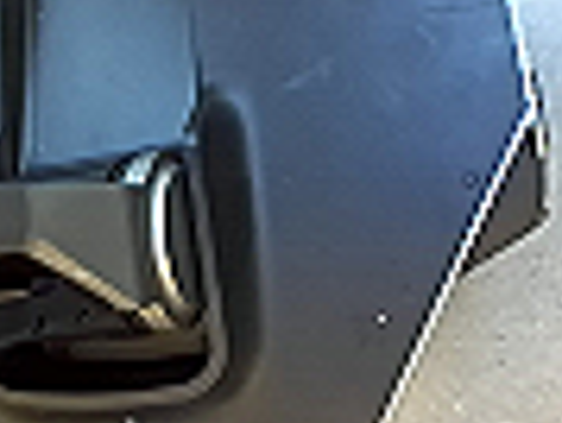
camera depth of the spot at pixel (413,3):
39.5 cm
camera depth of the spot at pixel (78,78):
48.9 cm
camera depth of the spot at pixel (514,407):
67.5 cm
